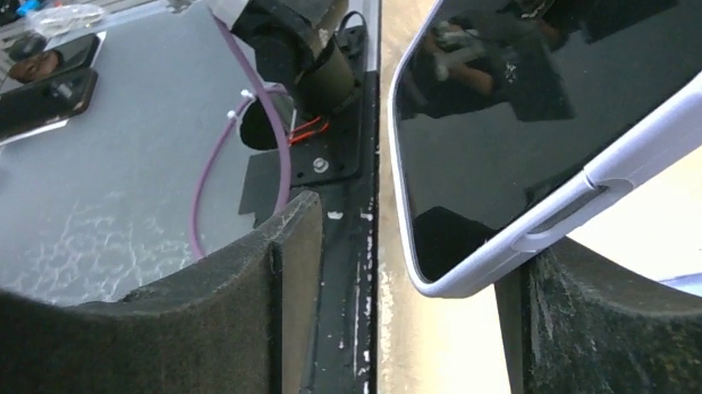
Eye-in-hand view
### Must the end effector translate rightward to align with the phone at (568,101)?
Yes.

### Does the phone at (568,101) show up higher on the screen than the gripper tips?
Yes.

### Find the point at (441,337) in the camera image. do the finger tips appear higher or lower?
Higher.

